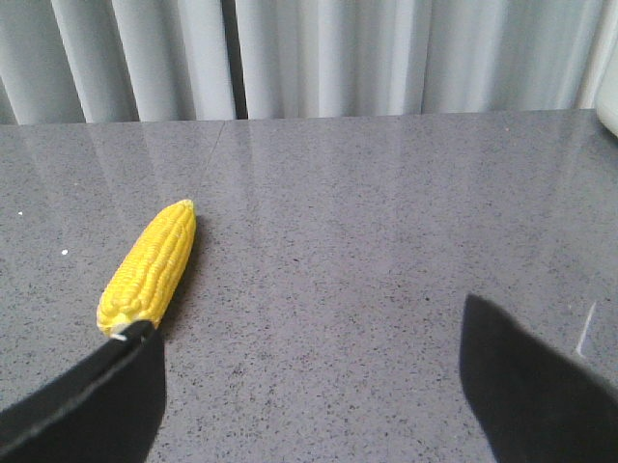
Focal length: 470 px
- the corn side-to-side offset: left: 129mm
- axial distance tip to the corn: 213mm
